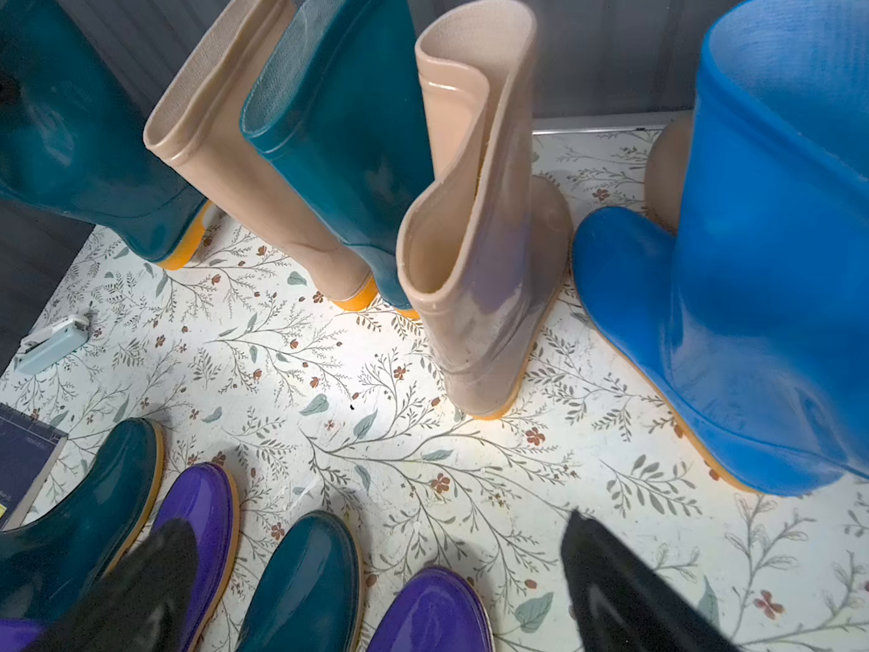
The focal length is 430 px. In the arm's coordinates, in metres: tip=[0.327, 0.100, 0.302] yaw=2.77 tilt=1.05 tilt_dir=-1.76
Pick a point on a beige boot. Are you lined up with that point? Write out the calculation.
Beige boot: pixel (486, 230)
Spot straight below the gripper: (505, 575)
Error right in the image ≈ 0.030 m (measured in the arm's xy plane; from this camera angle, the point appears left of the landing spot)
Error up in the image ≈ 0.105 m
Image right, in the arm's axes = (cos(yaw), sin(yaw)) = (cos(2.77), sin(2.77)) = (-0.932, 0.363)
Image up, in the arm's axes = (-sin(yaw), cos(yaw)) = (-0.363, -0.932)
Move = error right * image right + error up * image up = 0.030 * (-0.932, 0.363) + 0.105 * (-0.363, -0.932) = (-0.066, -0.087) m
New position = tip + move = (0.327, 0.100) + (-0.066, -0.087) = (0.261, 0.013) m
Distance to move = sqrt((-0.066)^2 + (-0.087)^2) = 0.109 m
Lined up (within 0.02 m)? 0.109 >= 0.02, so no
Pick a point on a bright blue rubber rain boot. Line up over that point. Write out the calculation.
Bright blue rubber rain boot: pixel (815, 325)
Spot straight below the gripper: (505, 575)
Error right in the image ≈ 0.142 m
Error up in the image ≈ 0.070 m
Image right, in the arm's axes = (cos(yaw), sin(yaw)) = (cos(2.77), sin(2.77)) = (-0.932, 0.363)
Image up, in the arm's axes = (-sin(yaw), cos(yaw)) = (-0.363, -0.932)
Move = error right * image right + error up * image up = 0.142 * (-0.932, 0.363) + 0.070 * (-0.363, -0.932) = (-0.158, -0.014) m
New position = tip + move = (0.327, 0.100) + (-0.158, -0.014) = (0.169, 0.086) m
Distance to move = sqrt((-0.158)^2 + (-0.014)^2) = 0.159 m
Lined up before moving (within 0.02 m)? 0.159 >= 0.02, so no
